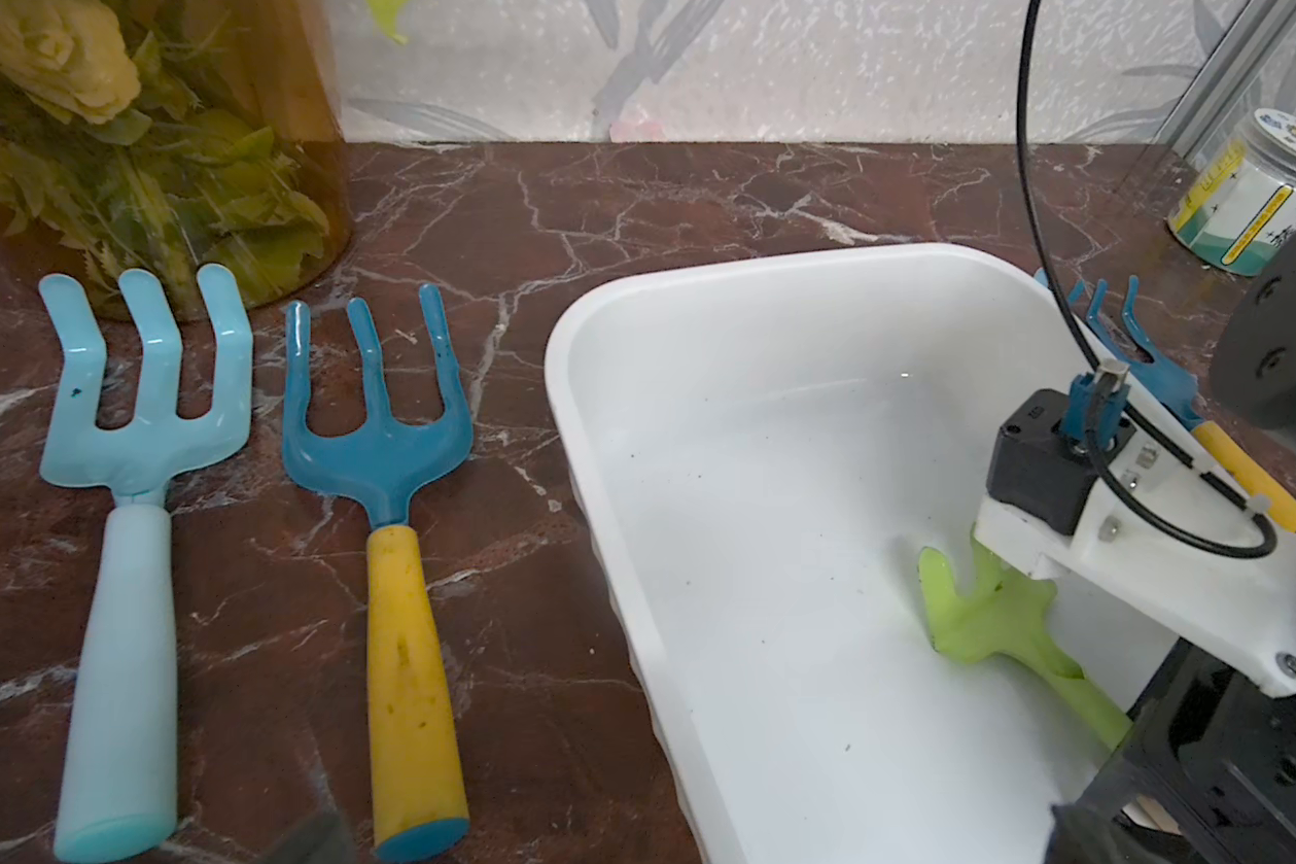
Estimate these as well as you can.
[request] How long do you think the wooden handle near 410,720 is (mm)?
[reply] ~101 millimetres
